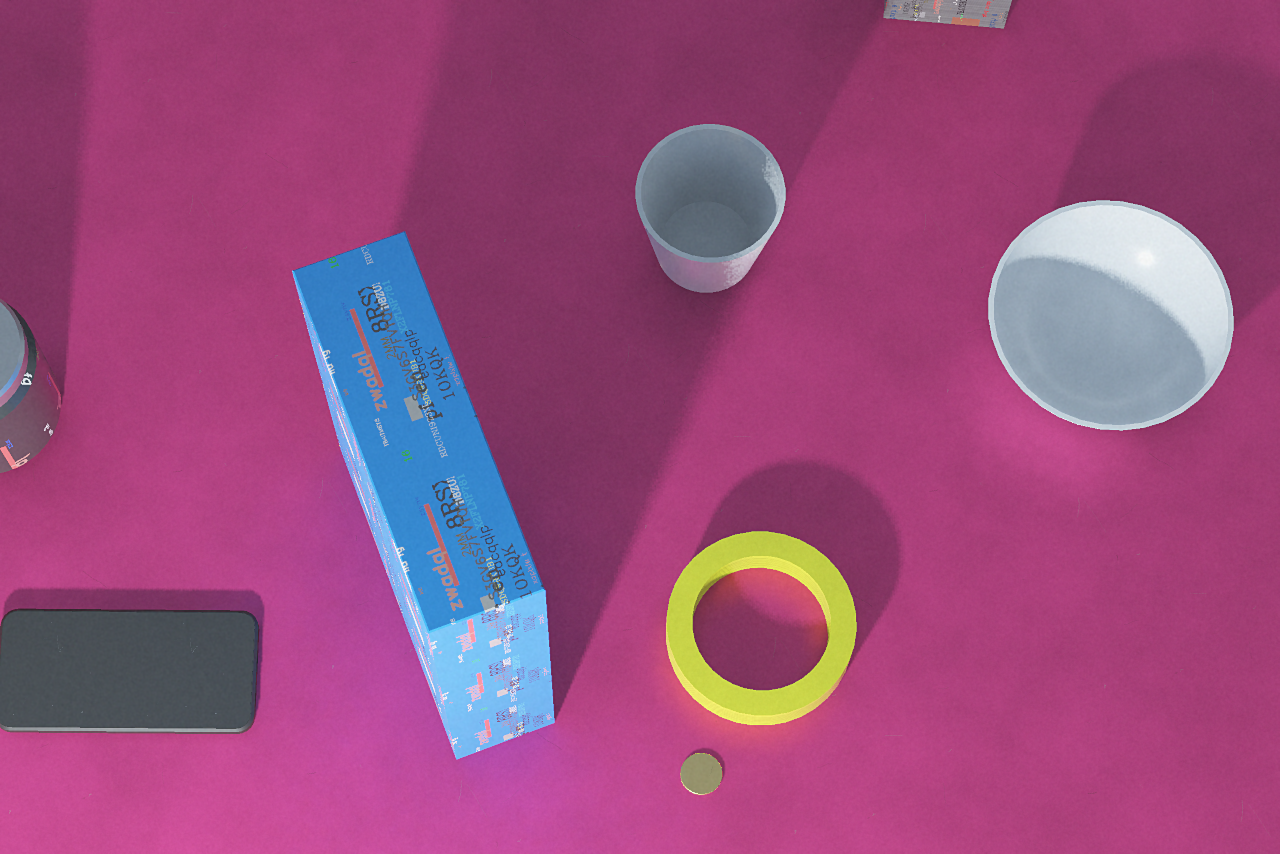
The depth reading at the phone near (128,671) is 1.62 m.
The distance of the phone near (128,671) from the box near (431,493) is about 0.32 m.
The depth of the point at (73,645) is 1.63 m.
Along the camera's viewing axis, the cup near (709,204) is 1.72 m out.
